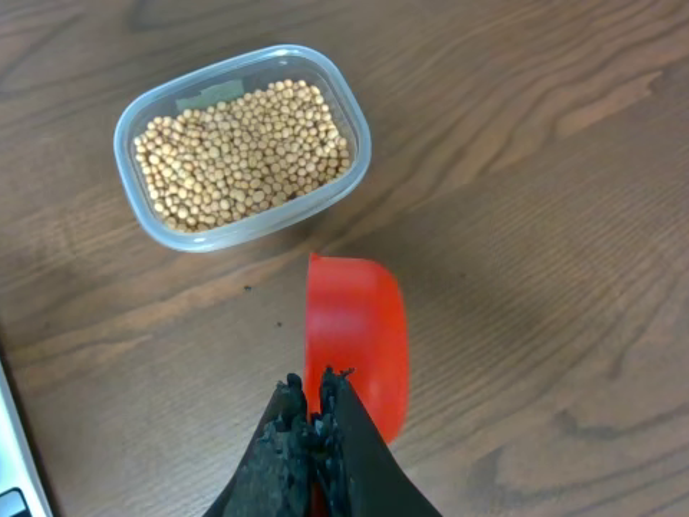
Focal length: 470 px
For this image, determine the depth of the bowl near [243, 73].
It's roughly 32.2 centimeters from the lens.
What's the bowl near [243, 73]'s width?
I'd put it at 16.0 centimeters.
